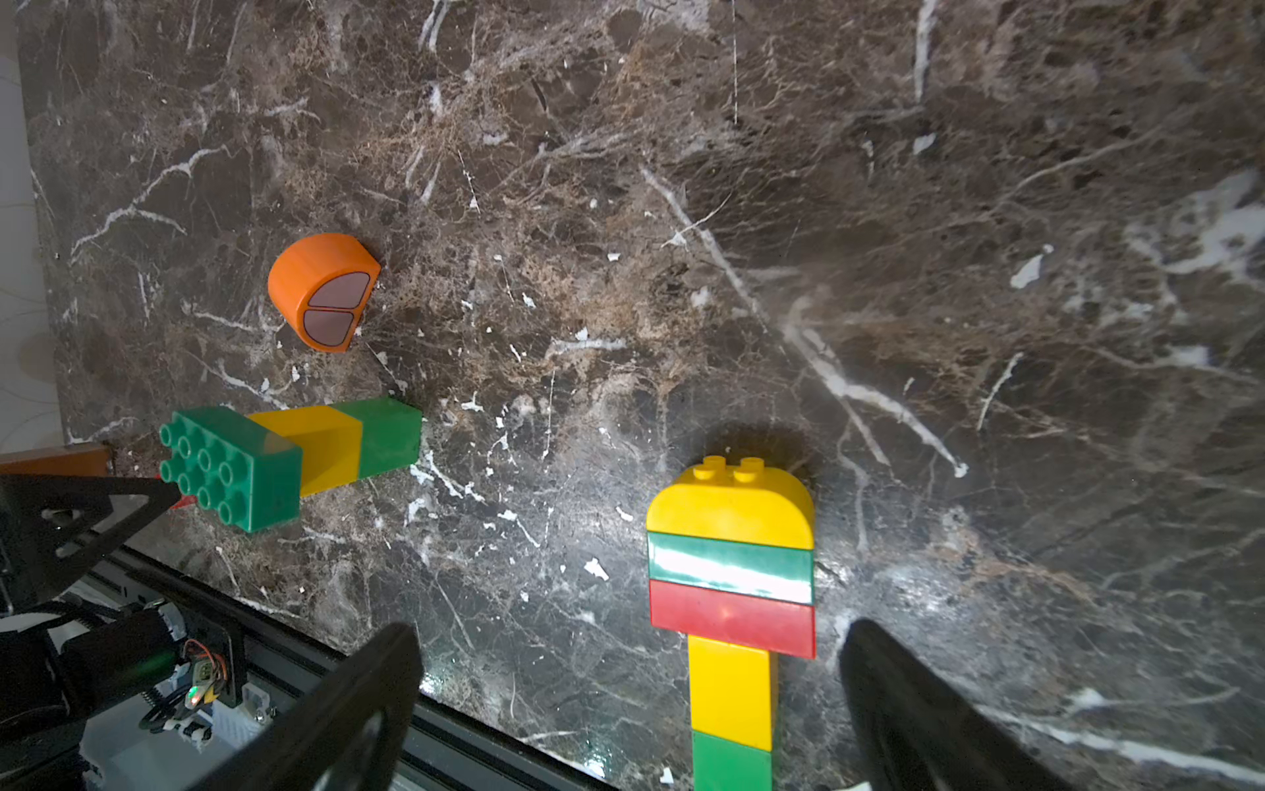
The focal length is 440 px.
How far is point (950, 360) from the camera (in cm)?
16.1
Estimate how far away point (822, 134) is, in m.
0.171
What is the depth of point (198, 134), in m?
0.338
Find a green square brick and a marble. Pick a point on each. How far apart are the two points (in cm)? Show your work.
Green square brick: pixel (393, 421), depth ≈ 25.5 cm
Marble: pixel (871, 242), depth ≈ 16.7 cm
Offset in the image plane ≈ 23.8 cm
Depth offset = 25.5 - 16.7 = 8.8 cm
Straight-line distance = √(offset in the image plane² + depth offset²) = √(23.8² + 8.8²) = 25.4 cm
